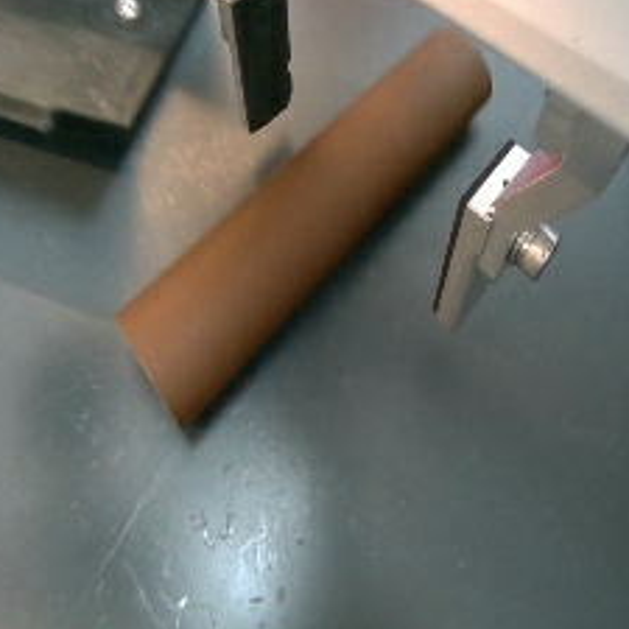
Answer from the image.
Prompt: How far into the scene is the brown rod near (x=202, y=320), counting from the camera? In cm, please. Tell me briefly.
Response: The brown rod near (x=202, y=320) has a depth from the camera of 12 cm.

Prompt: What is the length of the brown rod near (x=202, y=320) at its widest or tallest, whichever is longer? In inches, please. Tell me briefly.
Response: Lengthwise, the brown rod near (x=202, y=320) comes in at around 6 in.

